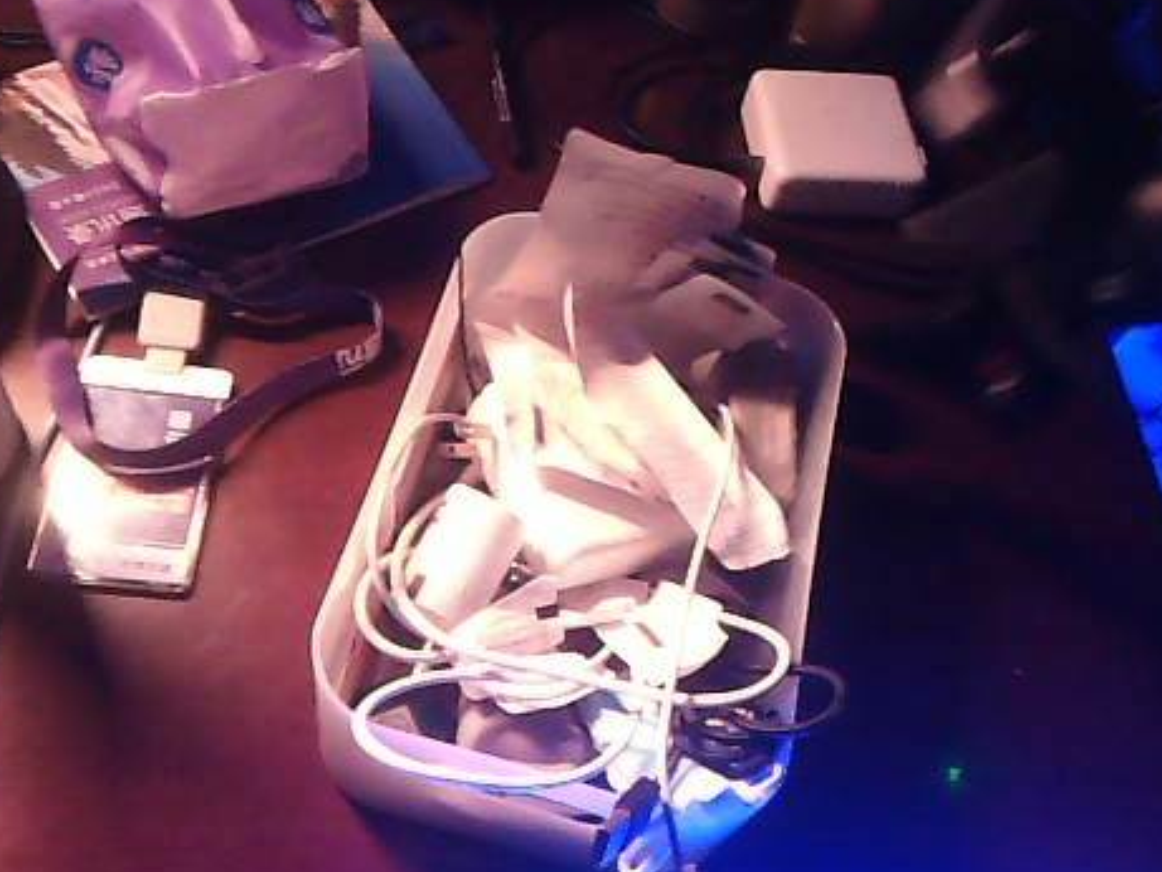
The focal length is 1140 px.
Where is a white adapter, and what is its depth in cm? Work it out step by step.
Position in the image: (830, 134)
Opposite edges: (747, 144), (918, 144)
Apparent size = 918 - 747 = 171 px
True size: about 8.5 cm
Depth = focal length * true size / apparent size = 1140 * 8.5 / 171 = 56.7 cm
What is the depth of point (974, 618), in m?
0.48
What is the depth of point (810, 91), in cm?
59.0
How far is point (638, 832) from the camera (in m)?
0.33
